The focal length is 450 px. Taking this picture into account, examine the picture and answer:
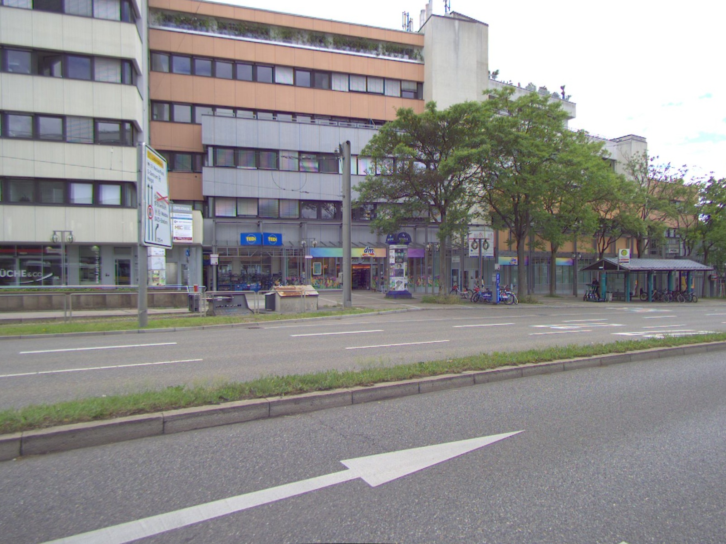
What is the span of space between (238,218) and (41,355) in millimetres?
24690

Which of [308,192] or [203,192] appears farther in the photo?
[308,192]

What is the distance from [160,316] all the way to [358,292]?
16778 millimetres

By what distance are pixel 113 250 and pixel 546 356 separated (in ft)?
104

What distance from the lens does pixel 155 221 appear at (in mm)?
14466

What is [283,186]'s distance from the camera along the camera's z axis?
3584 cm

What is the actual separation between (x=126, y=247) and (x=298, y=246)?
12.5 m

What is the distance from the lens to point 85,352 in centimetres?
891

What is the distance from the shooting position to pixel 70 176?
27.4 metres

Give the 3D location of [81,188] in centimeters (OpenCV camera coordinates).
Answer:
(-1795, -515, 2810)

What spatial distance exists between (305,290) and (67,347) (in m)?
11.2

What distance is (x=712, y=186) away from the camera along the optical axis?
173 ft

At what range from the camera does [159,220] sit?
47.8 ft

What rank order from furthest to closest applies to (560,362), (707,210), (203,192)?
1. (707,210)
2. (203,192)
3. (560,362)

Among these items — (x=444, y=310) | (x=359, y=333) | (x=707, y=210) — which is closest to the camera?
(x=359, y=333)

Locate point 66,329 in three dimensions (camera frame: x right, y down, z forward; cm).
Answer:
(-826, 153, 1220)

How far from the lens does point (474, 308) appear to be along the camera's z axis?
23237 mm

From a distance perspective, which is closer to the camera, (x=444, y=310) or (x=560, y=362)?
(x=560, y=362)

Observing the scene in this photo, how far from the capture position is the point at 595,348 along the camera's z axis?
8.10 meters

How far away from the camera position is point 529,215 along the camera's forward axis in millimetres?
30564

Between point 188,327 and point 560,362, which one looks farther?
point 188,327

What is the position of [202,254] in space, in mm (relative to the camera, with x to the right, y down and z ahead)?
(-13033, -1383, 35892)

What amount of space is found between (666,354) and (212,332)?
10965mm
